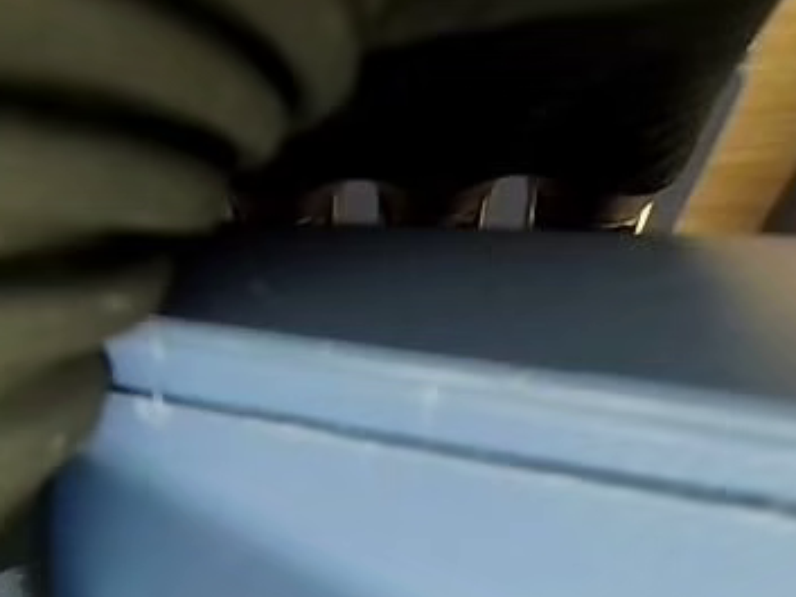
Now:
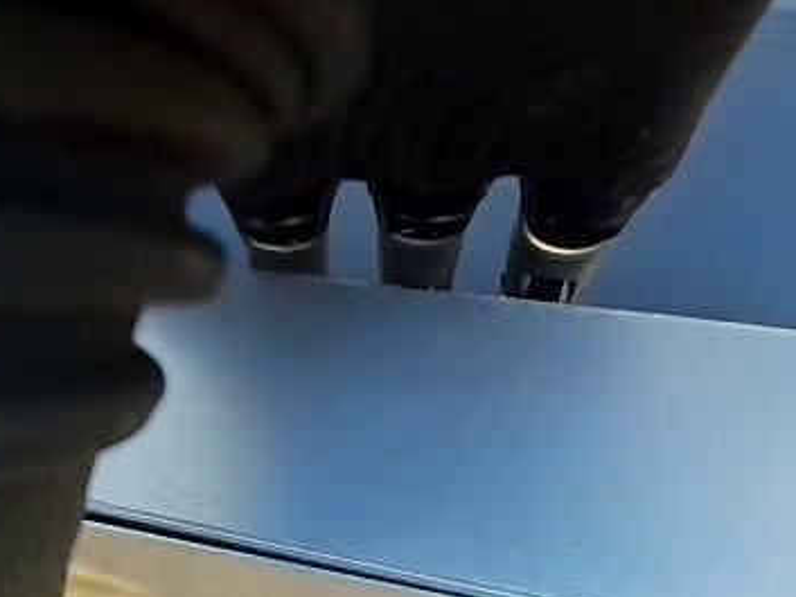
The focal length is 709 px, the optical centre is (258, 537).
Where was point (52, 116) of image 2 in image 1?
on the gripper
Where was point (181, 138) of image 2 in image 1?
on the gripper
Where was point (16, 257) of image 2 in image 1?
on the gripper
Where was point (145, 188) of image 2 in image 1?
on the gripper
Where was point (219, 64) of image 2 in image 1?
on the gripper
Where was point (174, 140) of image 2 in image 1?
on the gripper
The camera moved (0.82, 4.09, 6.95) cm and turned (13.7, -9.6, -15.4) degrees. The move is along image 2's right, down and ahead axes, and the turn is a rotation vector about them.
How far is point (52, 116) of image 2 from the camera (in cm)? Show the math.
Match in image 1: it moves with the camera, so can't triangulate
Depth ≈ 5.1 cm
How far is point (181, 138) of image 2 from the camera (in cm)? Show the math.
Match in image 1: it moves with the camera, so can't triangulate
Depth ≈ 5.8 cm
